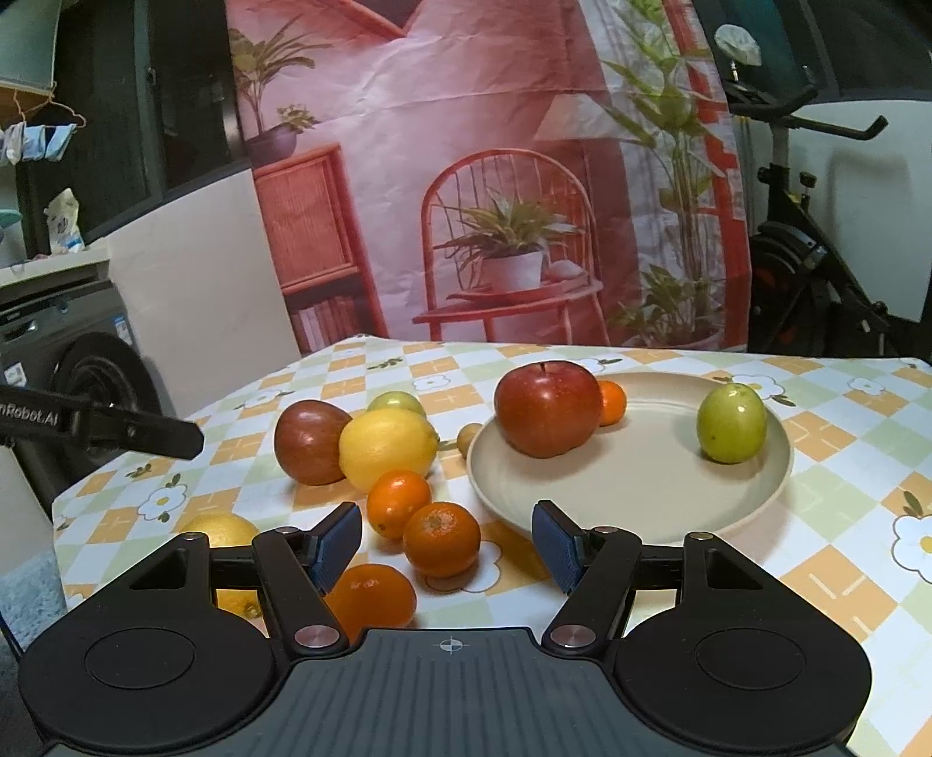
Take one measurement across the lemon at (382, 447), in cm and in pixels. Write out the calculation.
True size ≈ 6.4 cm
Endpoints: (339, 459), (436, 433)
Size in pixels = √((436 - 339)² + (459 - 433)²) = 100 px
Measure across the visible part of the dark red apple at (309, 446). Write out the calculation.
True size ≈ 6.2 cm
Endpoints: (305, 485), (316, 400)
Size in pixels = √((316 - 305)² + (485 - 400)²) = 86 px
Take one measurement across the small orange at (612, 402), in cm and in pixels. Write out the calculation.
True size ≈ 3.1 cm
Endpoints: (612, 381), (613, 425)
Size in pixels = √((613 - 612)² + (425 - 381)²) = 44 px
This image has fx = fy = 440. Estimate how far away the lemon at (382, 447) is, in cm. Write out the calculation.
Distance from the camera = focal length × true size / size in pixels = 440 × 6.4 / 100 = 28.2 cm
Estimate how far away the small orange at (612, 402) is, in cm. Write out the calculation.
Distance from the camera = focal length × true size / size in pixels = 440 × 3.1 / 44 = 31.0 cm
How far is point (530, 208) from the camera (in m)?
0.904
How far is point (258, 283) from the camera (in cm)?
118.7
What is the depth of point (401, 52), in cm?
73.0
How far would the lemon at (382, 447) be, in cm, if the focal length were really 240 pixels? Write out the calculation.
Distance from the camera = focal length × true size / size in pixels = 240 × 6.4 / 100 = 15.4 cm
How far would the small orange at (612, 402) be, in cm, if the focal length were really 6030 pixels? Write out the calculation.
Distance from the camera = focal length × true size / size in pixels = 6030 × 3.1 / 44 = 424.8 cm
